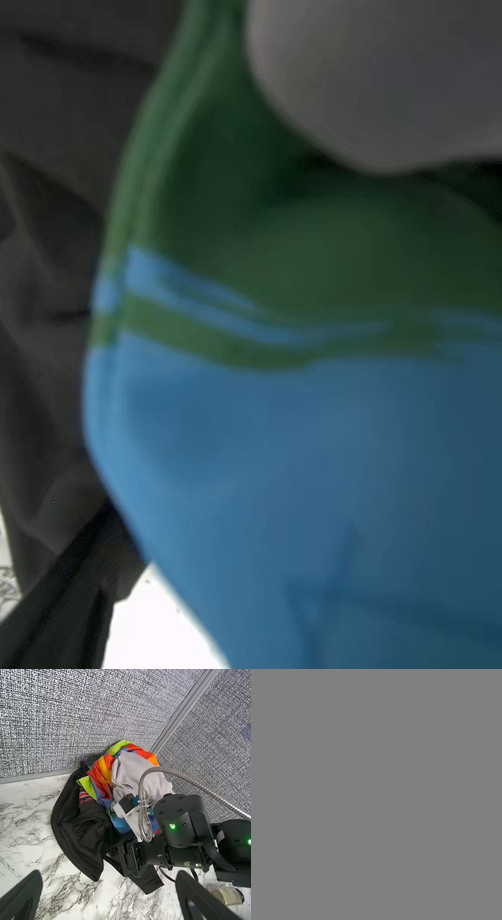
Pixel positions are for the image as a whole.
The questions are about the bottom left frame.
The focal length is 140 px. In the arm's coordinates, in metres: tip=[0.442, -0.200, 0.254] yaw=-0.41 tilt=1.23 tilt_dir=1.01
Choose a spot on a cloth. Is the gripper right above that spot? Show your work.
Cloth: pixel (82, 834)
Going straight down, the gripper lands at: (55, 914)
Gap right in the image ≈ 0.023 m
Gap up in the image ≈ 0.136 m
Image right, in the arm's axes = (cos(yaw), sin(yaw)) = (cos(-0.41), sin(-0.41)) = (0.917, -0.399)
Image up, in the arm's axes = (-sin(yaw), cos(yaw)) = (0.399, 0.917)
Move = gap right × image right + gap up × image up = 0.023 × (0.917, -0.399) + 0.136 × (0.399, 0.917) = (0.075, 0.116) m
New position = tip + move = (0.442, -0.200) + (0.075, 0.116) = (0.517, -0.084) m
Length of the move = √(0.075² + 0.116²) = 0.138 m
Lined up (within 0.02 m)? 0.138 ≥ 0.02, so no
